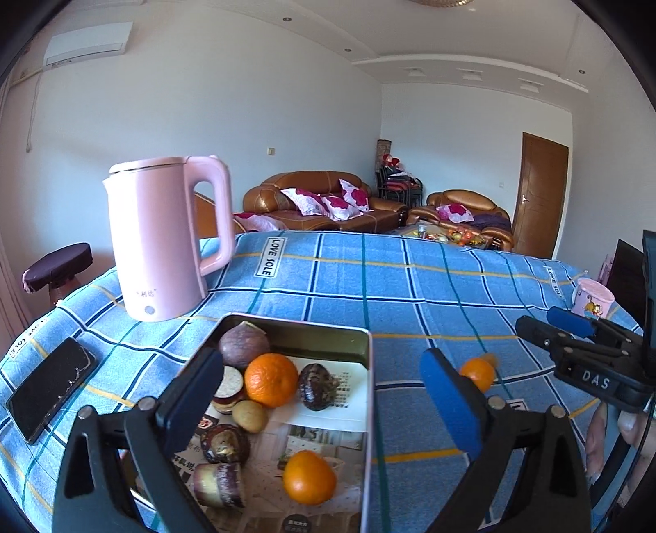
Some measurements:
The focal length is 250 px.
Comparing pixel [150, 184] with the pink kettle @ [164, 238], the object at greater depth is the pink kettle @ [164, 238].
Of the pink-walled metal tin @ [295, 324] and pixel [247, 119], the more remote from the camera is pixel [247, 119].
Measured from the camera, pixel [442, 282] is 383mm away.
The z-distance from the camera to pixel [423, 339] is 283mm.
